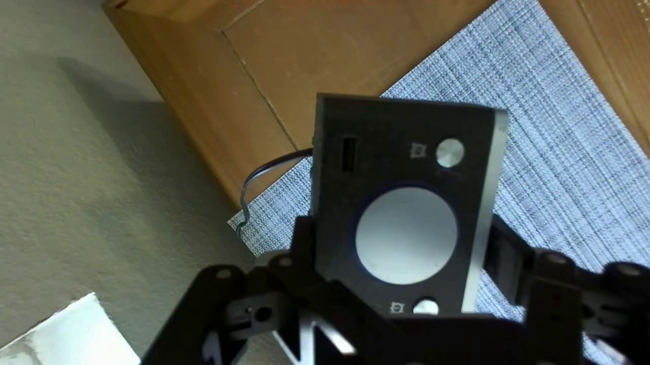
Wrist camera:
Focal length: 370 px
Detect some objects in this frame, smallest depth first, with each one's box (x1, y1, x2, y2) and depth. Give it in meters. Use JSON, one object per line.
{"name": "white paper", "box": [0, 293, 140, 365], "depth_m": 0.284}
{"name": "blue woven placemat", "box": [243, 0, 650, 319], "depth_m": 0.323}

